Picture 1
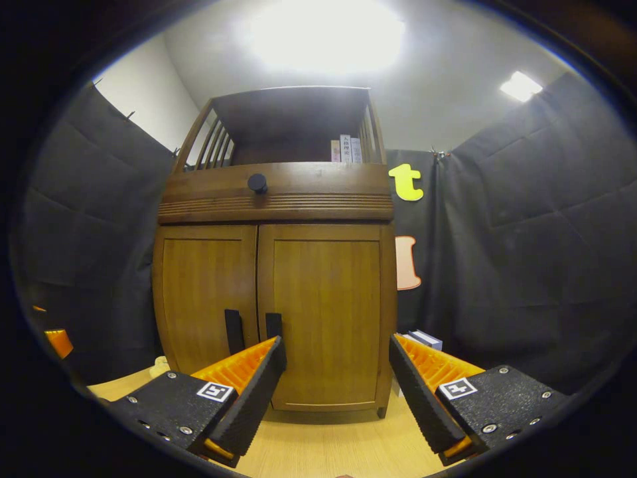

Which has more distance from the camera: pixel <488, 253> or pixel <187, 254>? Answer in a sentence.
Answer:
In terms of distance to the camera, between pixel <187, 254> and pixel <488, 253> the larger belongs to pixel <488, 253>.
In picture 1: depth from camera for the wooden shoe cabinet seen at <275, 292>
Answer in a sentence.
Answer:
The estimated depth of the wooden shoe cabinet seen at <275, 292> from the camera is 38.5 centimetres.
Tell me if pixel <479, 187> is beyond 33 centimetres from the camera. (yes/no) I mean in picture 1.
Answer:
Yes.
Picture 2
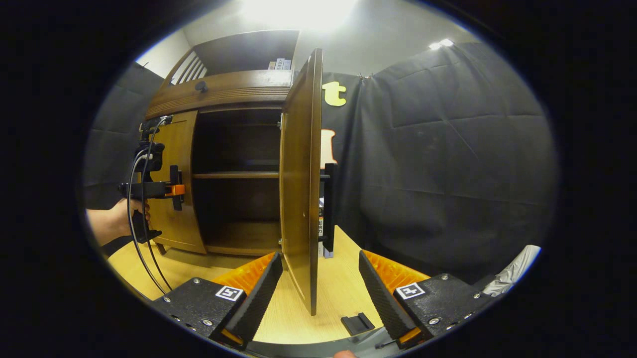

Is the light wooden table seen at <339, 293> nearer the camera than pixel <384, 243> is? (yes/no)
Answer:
Yes.
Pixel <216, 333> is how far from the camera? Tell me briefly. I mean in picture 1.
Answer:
Looking through the camera, pixel <216, 333> is about 36.6 centimetres away.
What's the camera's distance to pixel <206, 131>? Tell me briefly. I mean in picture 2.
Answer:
In camera coordinates, pixel <206, 131> has a depth of 56.4 centimetres.
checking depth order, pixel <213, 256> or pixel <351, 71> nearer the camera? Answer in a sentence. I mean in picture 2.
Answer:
In the depth comparison of pixel <213, 256> and pixel <351, 71>, the closer one is pixel <213, 256>.
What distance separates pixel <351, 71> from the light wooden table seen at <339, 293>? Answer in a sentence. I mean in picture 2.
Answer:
As the crow flies, pixel <351, 71> to the light wooden table seen at <339, 293> is 166.3 centimetres.
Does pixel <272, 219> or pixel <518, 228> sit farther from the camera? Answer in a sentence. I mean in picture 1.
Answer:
From the camera's viewpoint, the farther of pixel <272, 219> and pixel <518, 228> is pixel <518, 228>.
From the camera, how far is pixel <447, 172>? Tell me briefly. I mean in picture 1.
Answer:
The photo places pixel <447, 172> at a depth of 100.6 centimetres.
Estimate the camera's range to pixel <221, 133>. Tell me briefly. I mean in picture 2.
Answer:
The depth of pixel <221, 133> is 58.9 centimetres.
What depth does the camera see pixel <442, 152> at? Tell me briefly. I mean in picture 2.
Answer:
The distance from the camera to pixel <442, 152> is 51.8 centimetres.
